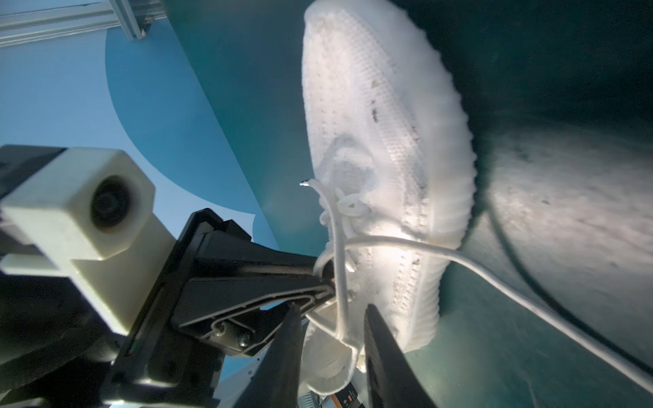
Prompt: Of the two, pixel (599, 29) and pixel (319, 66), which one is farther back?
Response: pixel (319, 66)

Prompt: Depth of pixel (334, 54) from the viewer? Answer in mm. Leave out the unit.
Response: 102

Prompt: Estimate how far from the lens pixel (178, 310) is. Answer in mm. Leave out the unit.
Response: 111

